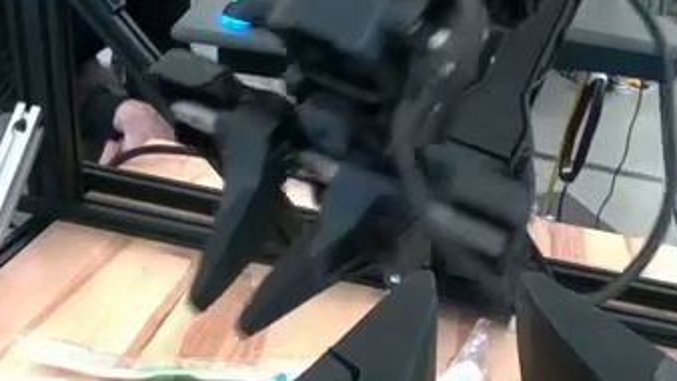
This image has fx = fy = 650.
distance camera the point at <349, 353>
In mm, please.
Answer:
75 mm
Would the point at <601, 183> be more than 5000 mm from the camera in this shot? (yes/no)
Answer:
no
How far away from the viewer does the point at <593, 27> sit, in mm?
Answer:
918 mm
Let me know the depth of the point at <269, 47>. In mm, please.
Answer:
887 mm
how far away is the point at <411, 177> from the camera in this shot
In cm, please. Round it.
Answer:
26 cm
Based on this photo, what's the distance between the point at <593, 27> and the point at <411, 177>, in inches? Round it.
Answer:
31 in
